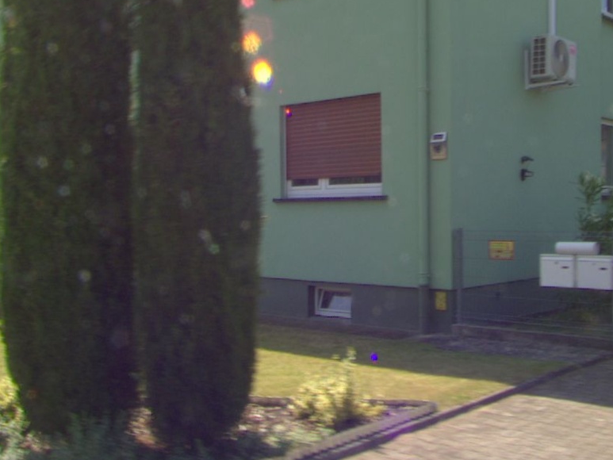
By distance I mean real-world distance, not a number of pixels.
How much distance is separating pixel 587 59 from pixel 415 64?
373 cm

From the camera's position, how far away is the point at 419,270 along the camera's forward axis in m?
9.23

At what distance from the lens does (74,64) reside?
427 cm

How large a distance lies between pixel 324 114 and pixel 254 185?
6222mm

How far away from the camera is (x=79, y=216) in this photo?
4220 mm

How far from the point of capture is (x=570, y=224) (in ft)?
36.7

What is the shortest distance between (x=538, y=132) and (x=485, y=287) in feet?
7.74

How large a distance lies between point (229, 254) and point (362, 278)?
5824 millimetres

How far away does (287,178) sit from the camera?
35.8 feet

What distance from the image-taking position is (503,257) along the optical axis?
849 centimetres

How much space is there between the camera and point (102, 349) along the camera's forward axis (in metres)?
4.32

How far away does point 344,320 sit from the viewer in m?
10.3

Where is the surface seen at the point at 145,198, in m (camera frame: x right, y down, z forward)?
(-0.85, -0.16, 4.12)

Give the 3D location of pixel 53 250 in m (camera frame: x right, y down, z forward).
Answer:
(-1.35, 0.10, 4.20)

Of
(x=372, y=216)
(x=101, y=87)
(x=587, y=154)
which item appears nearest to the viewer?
(x=101, y=87)

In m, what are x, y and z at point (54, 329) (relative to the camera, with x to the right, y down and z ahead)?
(-1.35, 0.52, 4.22)

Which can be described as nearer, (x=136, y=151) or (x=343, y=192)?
(x=136, y=151)

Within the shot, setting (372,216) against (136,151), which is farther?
(372,216)

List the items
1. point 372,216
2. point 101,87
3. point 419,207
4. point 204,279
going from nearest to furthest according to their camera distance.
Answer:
point 204,279 → point 101,87 → point 419,207 → point 372,216

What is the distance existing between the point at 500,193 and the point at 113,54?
21.0 feet

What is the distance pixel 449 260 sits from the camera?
29.5 ft

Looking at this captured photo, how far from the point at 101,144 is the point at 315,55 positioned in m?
6.34
